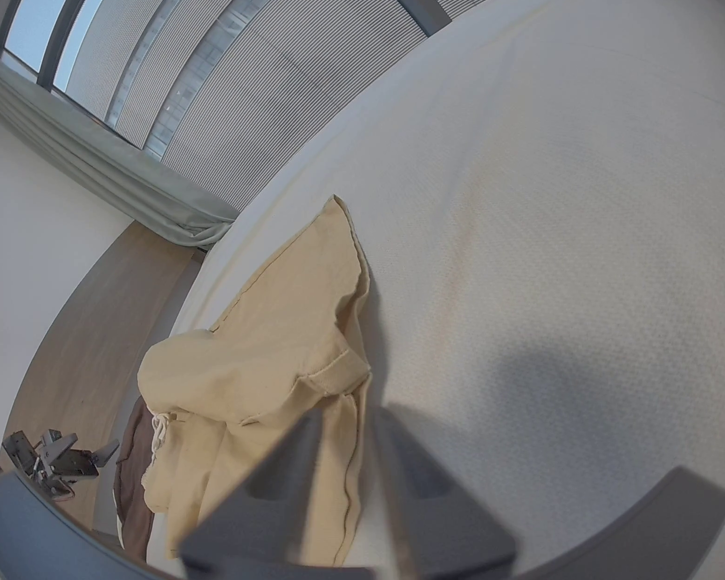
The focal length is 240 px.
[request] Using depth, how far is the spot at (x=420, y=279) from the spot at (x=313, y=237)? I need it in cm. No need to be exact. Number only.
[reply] 14
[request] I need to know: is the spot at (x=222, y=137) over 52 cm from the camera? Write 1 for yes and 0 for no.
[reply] 1
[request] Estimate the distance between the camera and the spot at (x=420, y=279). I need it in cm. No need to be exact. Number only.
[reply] 12
